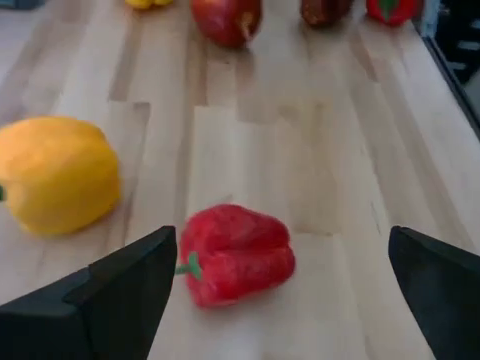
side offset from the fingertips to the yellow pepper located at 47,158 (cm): left by 13.9
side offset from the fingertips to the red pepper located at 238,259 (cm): left by 2.1
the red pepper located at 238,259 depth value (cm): 19.2
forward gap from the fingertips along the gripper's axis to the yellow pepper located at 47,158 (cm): 9.5
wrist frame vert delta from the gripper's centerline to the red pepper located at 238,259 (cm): down by 5.2
